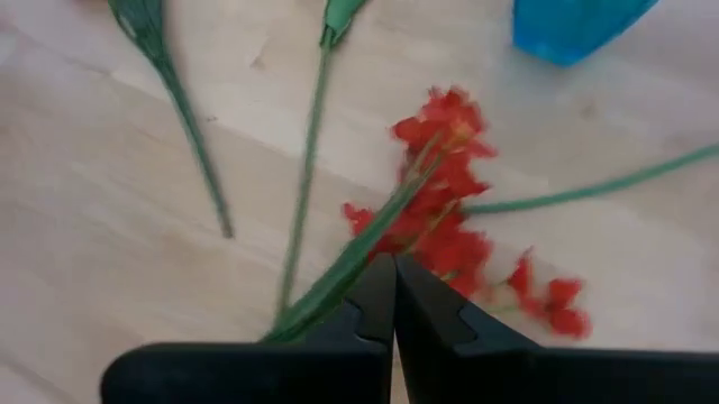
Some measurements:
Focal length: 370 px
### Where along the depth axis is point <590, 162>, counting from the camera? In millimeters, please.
212 millimeters

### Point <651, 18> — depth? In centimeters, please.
23.0 centimeters

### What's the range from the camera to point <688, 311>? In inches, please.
7.4 inches

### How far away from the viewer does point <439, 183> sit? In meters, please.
0.181 meters

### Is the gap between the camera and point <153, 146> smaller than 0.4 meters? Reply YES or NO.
YES

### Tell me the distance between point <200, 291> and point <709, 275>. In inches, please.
11.2 inches

